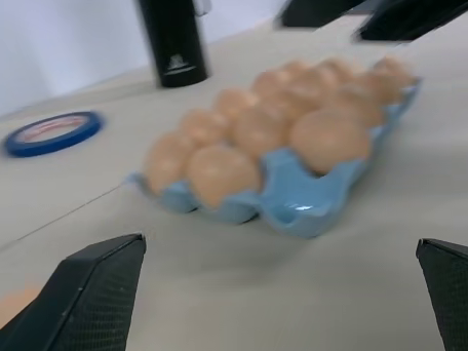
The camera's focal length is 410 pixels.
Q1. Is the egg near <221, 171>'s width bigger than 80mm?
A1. no

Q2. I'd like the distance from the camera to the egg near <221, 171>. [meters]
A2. around 0.230m

